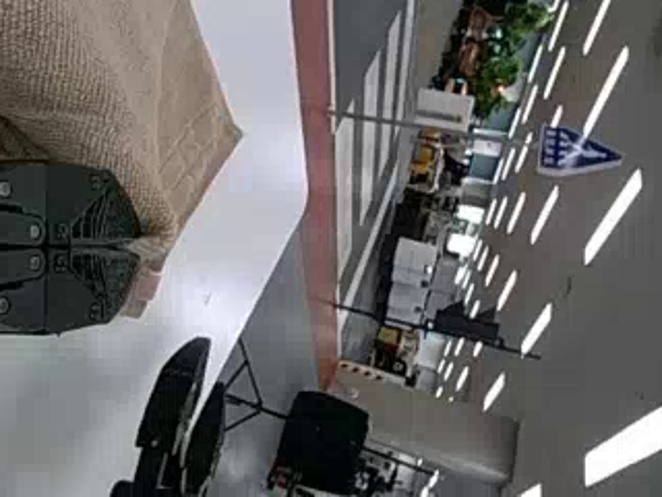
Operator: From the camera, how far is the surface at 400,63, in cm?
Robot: 583.0 centimetres.
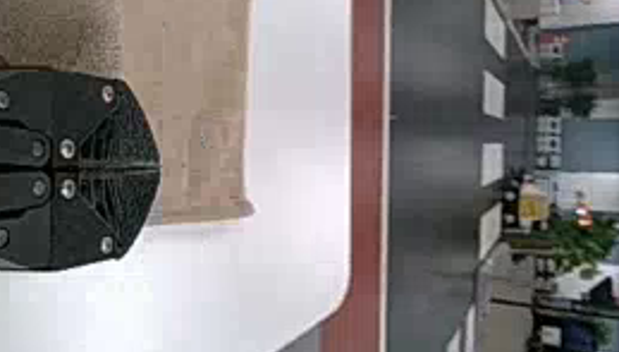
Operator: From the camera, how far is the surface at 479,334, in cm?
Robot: 636.2 centimetres.
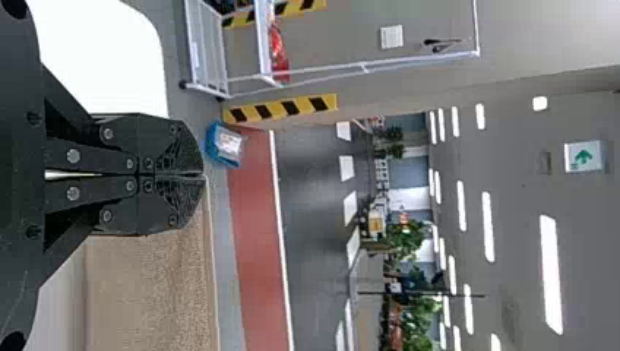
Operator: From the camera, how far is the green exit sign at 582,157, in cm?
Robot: 240.1 centimetres.
